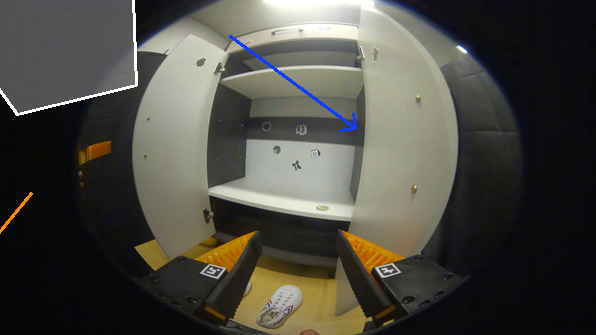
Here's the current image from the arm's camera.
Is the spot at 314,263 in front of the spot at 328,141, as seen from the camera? Yes.
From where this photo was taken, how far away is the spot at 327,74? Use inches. Roughly 14.1 inches.
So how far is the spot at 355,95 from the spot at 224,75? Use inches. Roughly 20.2 inches.
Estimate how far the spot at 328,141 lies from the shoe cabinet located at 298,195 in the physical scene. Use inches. Roughly 11.1 inches.
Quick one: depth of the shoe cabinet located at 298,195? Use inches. Roughly 19.9 inches.
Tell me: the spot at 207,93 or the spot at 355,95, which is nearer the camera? The spot at 207,93.
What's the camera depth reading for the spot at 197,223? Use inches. Roughly 14.8 inches.
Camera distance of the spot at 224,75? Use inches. Roughly 15.3 inches.
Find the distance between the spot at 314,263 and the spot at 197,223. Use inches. Roughly 15.9 inches.
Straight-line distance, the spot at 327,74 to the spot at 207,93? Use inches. Roughly 15.5 inches.
